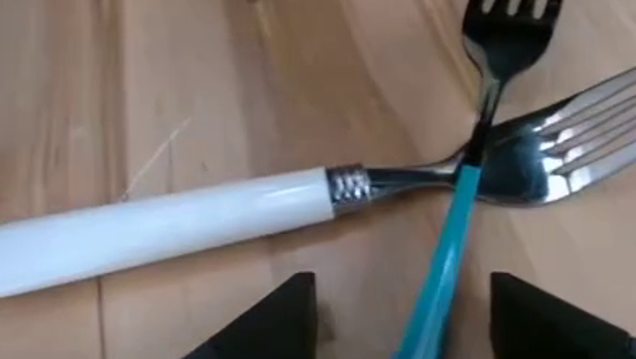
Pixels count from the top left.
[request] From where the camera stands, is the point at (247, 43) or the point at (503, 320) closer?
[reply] point at (503, 320)
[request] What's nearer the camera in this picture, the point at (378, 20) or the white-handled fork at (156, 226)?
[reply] white-handled fork at (156, 226)
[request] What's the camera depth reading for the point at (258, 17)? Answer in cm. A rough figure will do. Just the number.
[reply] 13
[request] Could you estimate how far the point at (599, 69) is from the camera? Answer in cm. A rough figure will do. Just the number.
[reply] 11
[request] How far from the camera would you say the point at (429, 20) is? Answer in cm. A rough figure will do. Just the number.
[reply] 13
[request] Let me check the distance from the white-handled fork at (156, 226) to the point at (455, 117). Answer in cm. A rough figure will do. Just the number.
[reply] 6
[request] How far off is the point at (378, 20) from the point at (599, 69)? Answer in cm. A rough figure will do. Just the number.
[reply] 5
